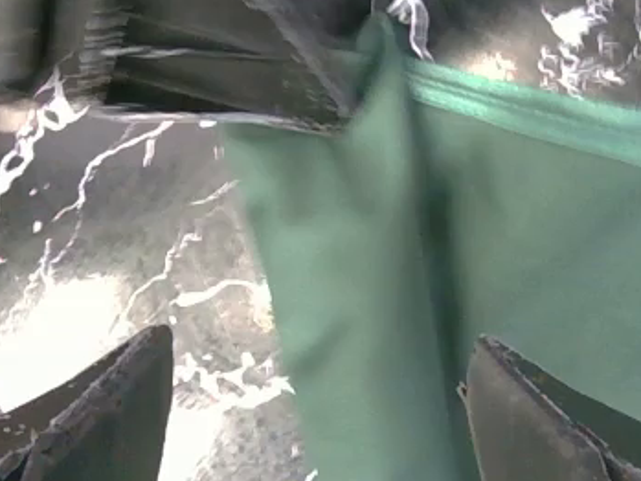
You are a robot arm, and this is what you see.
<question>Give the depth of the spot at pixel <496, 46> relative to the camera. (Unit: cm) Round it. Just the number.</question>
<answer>21</answer>
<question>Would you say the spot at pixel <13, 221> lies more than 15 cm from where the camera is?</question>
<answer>yes</answer>
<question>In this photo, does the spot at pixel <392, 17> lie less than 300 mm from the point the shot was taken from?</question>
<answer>yes</answer>
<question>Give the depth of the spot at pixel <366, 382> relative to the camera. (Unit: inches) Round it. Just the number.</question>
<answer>9</answer>
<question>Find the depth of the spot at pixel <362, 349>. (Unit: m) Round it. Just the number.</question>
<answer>0.22</answer>
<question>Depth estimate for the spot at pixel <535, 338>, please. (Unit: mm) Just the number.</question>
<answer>211</answer>
